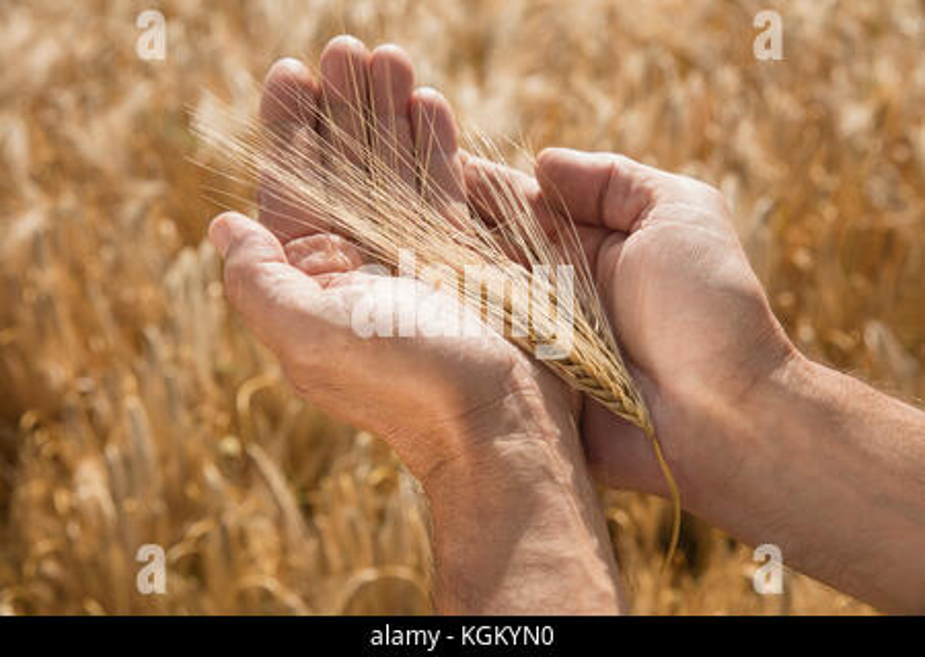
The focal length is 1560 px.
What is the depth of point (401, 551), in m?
0.604
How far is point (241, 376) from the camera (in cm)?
68.4
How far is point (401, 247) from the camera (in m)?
0.529
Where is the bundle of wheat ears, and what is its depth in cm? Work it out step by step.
Location: (436, 237)
Edge pixels: (214, 105), (679, 499)
Apparent size = sqrt((679 - 214)^2 + (499 - 105)^2) = 609 px
True size ≈ 21.0 cm
Distance = focal length * true size / apparent size = 1560 * 21.0 / 609 = 53.8 cm
